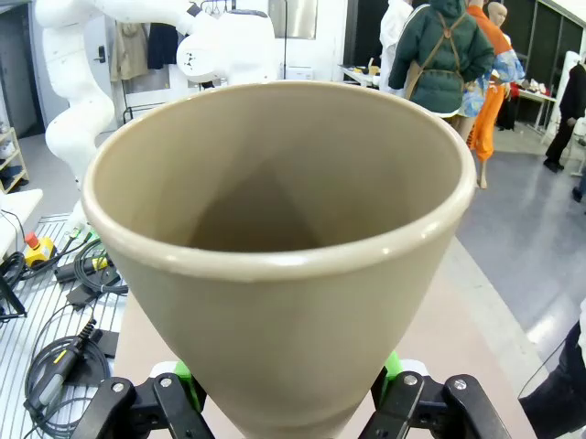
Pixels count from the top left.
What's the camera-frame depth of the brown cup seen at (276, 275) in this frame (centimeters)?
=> 4.8 centimeters from the camera.
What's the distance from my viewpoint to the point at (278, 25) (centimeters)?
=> Close to 332.0 centimeters.
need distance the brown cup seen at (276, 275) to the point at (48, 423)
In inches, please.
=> 27.6 inches
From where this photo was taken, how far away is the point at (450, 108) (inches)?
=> Estimated at 65.5 inches.
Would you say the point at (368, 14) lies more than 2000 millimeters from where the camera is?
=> yes
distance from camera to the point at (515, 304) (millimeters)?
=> Looks like 1589 millimeters.
